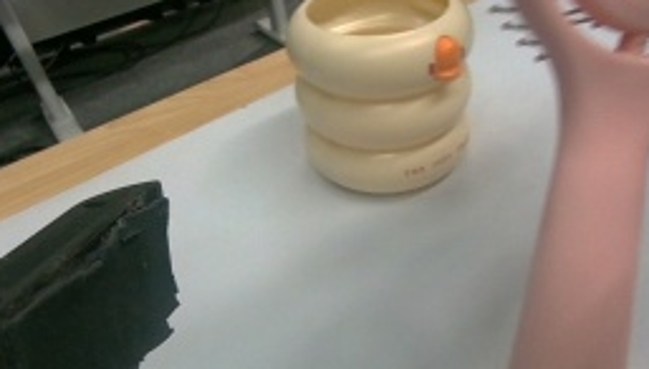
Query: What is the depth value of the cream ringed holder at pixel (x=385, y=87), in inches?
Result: 10.7
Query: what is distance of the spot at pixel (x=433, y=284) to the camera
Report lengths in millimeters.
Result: 270
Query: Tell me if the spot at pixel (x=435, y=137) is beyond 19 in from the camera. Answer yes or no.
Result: No.
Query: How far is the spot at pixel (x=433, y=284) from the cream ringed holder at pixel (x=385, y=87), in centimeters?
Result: 10.1
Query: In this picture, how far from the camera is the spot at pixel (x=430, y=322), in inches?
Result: 10.0
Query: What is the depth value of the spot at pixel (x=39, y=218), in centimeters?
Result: 35.6
